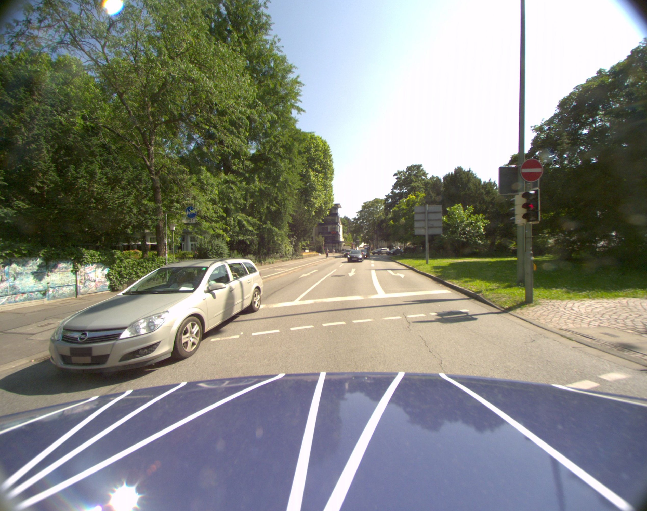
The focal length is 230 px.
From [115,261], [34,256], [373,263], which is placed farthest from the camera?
[373,263]

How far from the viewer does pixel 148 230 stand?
9713 millimetres

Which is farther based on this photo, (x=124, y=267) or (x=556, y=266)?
(x=556, y=266)

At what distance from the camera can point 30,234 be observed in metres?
7.50

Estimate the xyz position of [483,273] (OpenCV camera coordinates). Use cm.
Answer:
(893, 99, 1293)

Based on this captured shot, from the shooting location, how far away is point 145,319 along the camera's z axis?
3.28 metres

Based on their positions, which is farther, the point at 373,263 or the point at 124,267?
the point at 373,263

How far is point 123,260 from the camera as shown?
949 centimetres

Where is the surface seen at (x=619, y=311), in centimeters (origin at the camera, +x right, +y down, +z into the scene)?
(711, 135, 555)

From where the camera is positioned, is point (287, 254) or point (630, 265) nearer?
point (630, 265)

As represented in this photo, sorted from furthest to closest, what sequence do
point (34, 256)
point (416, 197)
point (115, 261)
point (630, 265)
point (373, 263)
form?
point (416, 197) > point (373, 263) > point (630, 265) > point (115, 261) > point (34, 256)

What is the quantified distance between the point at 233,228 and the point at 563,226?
70.4 feet

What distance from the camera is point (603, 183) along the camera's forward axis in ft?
33.9

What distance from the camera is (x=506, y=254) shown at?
2699 cm

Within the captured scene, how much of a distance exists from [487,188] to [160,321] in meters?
35.4

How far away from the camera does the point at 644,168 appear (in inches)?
414

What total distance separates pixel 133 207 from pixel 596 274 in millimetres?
20180

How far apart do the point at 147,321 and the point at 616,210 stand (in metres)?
18.2

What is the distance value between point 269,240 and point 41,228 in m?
15.8

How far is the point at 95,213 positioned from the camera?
837 centimetres

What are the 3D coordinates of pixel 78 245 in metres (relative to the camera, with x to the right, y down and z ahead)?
(-10.05, -0.40, 9.53)

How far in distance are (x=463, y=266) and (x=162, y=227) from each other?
65.7ft

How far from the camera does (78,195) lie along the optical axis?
23.4 feet
